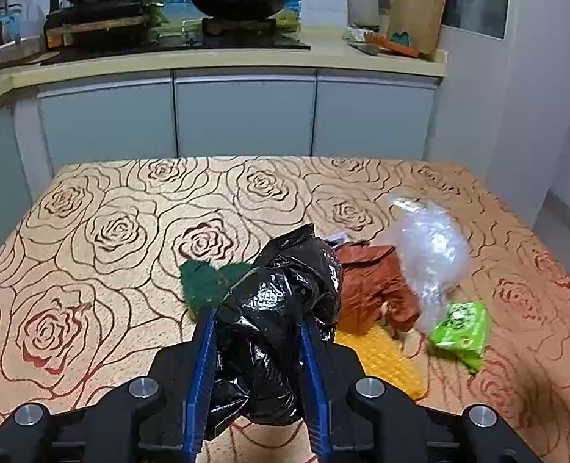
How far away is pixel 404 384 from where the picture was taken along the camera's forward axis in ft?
0.750

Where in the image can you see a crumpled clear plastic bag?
[429, 254]

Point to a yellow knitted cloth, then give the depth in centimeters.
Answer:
(387, 361), 24.4 centimeters

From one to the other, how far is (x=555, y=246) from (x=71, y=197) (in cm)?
210.2

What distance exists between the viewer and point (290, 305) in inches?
4.44

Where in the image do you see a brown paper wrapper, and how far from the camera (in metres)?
(375,291), 0.257 metres

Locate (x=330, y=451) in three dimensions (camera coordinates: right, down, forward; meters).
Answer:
(0.010, 0.043, 0.064)

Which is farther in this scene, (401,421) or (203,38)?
(203,38)

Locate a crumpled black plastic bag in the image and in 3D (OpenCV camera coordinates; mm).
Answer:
(283, 309), at (0, 24, 112)

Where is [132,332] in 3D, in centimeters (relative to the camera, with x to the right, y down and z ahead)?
(-11.8, 8.0, 27.0)

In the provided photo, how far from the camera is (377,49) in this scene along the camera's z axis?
39.64 inches

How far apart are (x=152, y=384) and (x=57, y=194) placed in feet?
1.518

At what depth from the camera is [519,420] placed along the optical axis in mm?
216

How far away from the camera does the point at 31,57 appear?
35.42 inches

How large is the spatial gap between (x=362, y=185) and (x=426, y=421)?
0.449 metres

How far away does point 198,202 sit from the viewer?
43.8 cm

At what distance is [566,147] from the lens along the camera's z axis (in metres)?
1.804

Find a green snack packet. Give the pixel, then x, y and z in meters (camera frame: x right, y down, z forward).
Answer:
(463, 327), at (0.142, 0.075, 0.267)

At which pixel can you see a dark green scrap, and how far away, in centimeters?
(207,285), 28.2 centimeters

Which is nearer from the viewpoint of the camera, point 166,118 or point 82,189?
point 82,189

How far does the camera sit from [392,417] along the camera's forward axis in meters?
0.068

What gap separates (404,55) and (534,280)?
0.880 m

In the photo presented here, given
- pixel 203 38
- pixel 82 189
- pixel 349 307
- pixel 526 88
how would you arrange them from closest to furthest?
pixel 349 307
pixel 82 189
pixel 526 88
pixel 203 38
